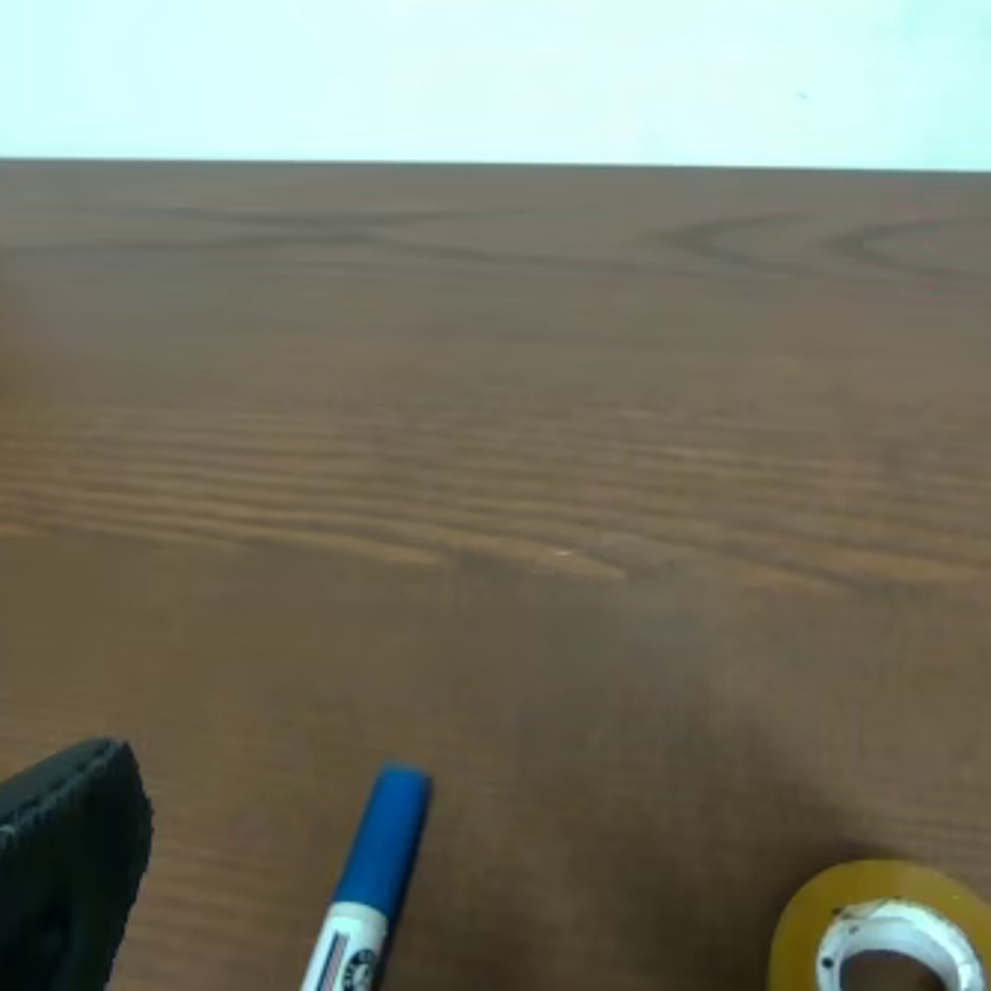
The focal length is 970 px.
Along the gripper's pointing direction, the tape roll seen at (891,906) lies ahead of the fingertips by 81 mm.
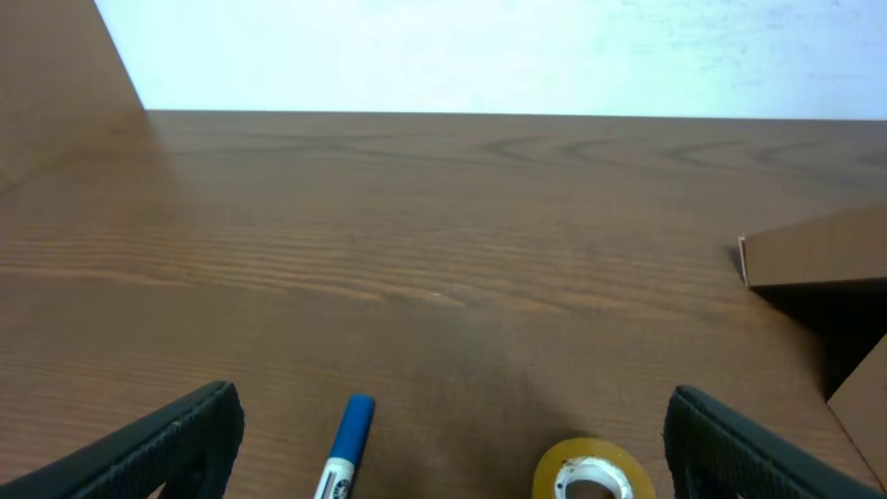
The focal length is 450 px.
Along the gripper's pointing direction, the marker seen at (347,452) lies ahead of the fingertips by 91 mm.
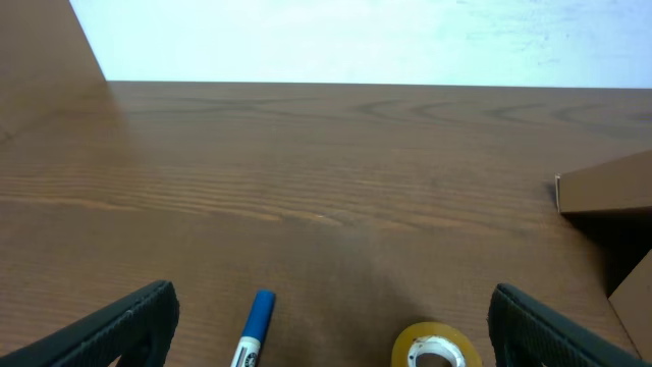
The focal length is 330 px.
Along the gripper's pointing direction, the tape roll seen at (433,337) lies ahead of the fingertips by 81 mm.
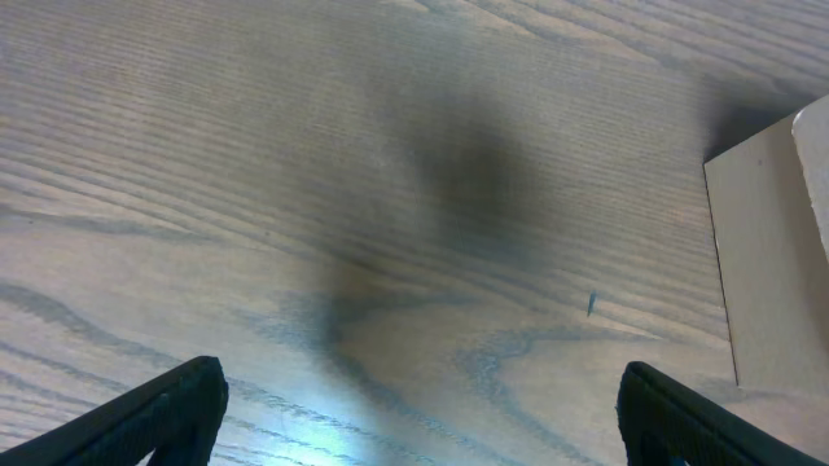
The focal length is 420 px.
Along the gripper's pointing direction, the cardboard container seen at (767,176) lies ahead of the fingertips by 135 mm.
